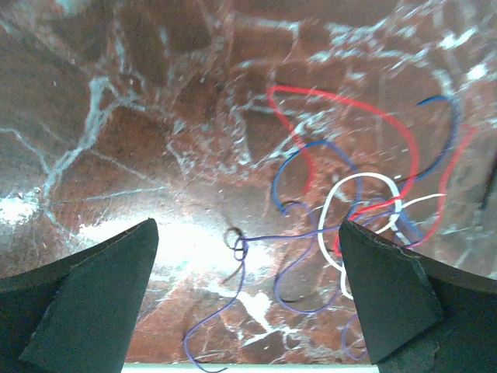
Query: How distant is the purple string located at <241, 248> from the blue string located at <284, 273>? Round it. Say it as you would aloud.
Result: Five centimetres
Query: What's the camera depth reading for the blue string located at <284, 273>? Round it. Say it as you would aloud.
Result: Twenty-six centimetres
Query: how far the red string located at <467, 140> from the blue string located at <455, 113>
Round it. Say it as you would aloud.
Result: Four centimetres
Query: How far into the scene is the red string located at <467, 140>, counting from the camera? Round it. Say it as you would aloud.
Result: Thirty centimetres
